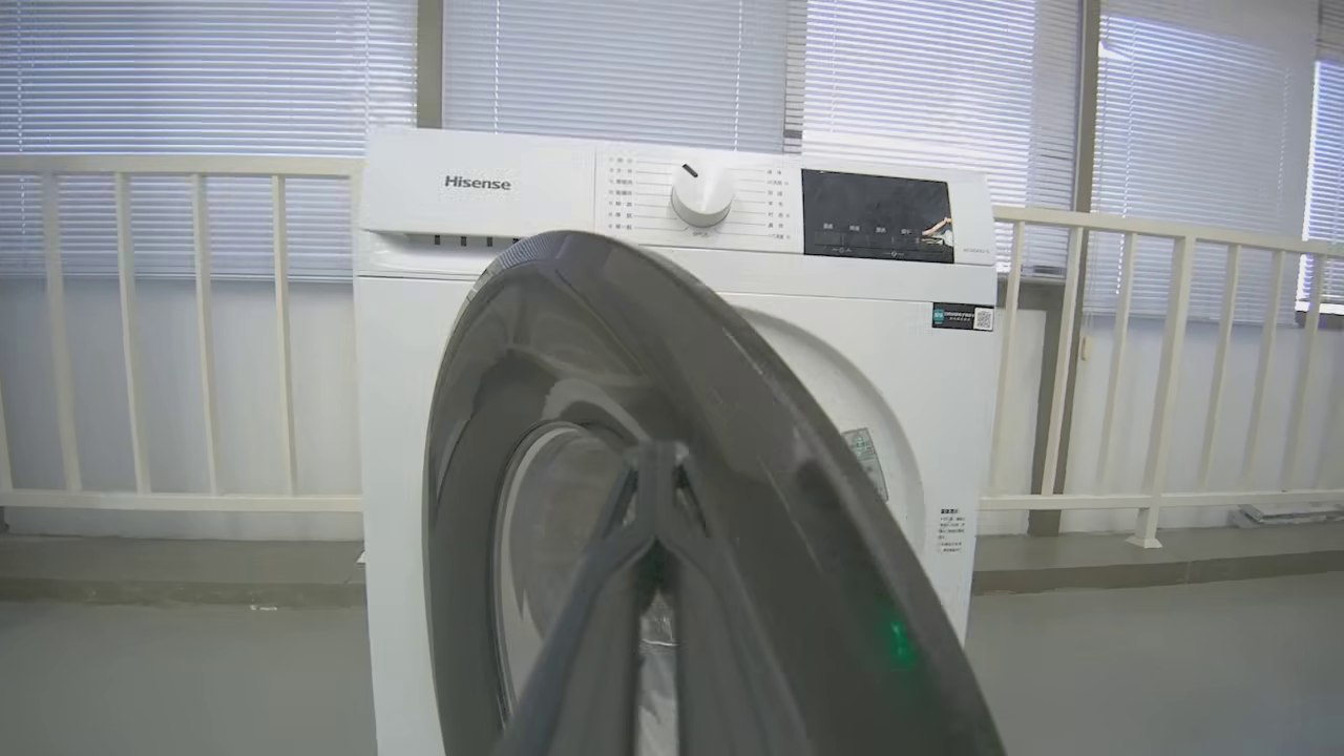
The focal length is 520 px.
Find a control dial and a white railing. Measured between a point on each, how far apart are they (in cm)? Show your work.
Control dial: at (701, 187), depth ≈ 42.9 cm
White railing: at (1150, 497), depth ≈ 137.8 cm
Offset in the image plane ≈ 139.1 cm
Depth offset = 137.8 − 42.9 = 94.9 cm
Total distance = √(offset in the image plane² + depth offset²) = √(139.1² + 94.9²) = 168.4 cm
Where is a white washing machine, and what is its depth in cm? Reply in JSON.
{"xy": [823, 243], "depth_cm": 45.8}
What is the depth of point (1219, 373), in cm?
132.8
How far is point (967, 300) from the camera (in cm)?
47.9
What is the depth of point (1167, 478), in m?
1.39
